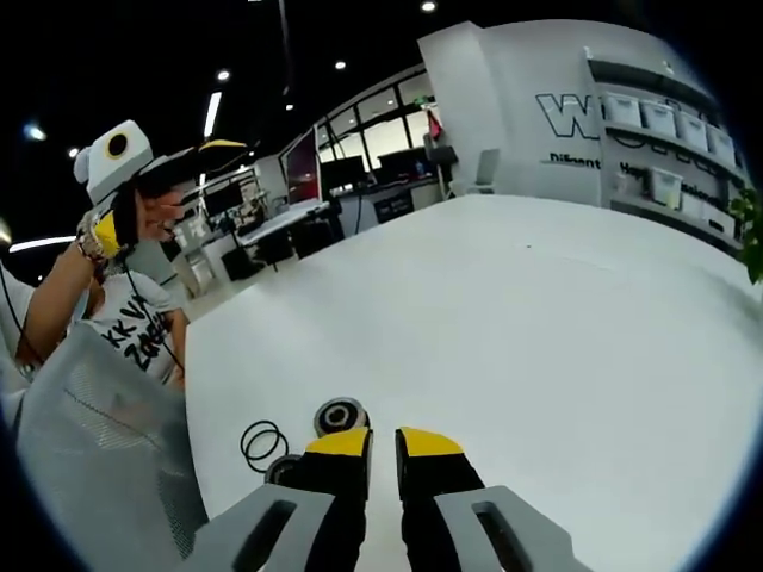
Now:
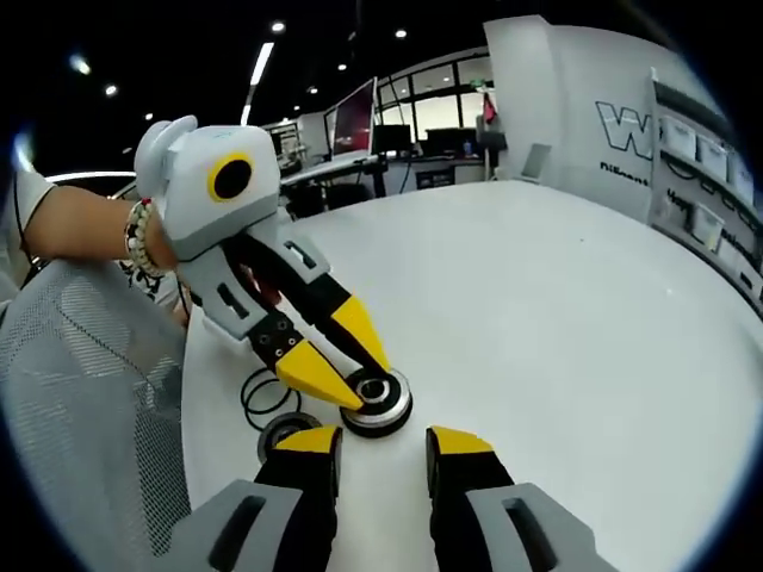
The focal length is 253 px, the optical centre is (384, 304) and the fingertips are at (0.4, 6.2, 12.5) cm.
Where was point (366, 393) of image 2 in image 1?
[332, 419]
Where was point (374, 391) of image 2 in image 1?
[339, 416]
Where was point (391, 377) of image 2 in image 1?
[350, 404]
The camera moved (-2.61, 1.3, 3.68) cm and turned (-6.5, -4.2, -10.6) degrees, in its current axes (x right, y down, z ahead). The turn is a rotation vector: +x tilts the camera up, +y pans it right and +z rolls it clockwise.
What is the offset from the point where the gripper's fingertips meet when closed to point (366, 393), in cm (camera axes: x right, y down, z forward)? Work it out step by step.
Same point in image 1: (332, 419)
Lens distortion: too large to triangulate
Estimated depth ≈ 13.5 cm
Right of the camera ≈ -1.0 cm
Down from the camera ≈ 5.0 cm
Offset = (right, down, depth) − fingertips = (-1.0, 5.0, 13.5) − (0.4, 6.2, 12.5) = (-1.4, -1.2, 1.0) cm
Would closing now pinch that exact spot? maybe
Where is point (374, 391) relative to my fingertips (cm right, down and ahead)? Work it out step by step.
Same point in image 1: (339, 416)
Lens distortion: too large to triangulate
Estimated depth ≈ 13.6 cm
Right of the camera ≈ -0.5 cm
Down from the camera ≈ 4.9 cm
Offset = (right, down, depth) − fingertips = (-0.5, 4.9, 13.6) − (0.4, 6.2, 12.5) = (-0.9, -1.3, 1.1) cm
Would closing now pinch that exact spot? maybe
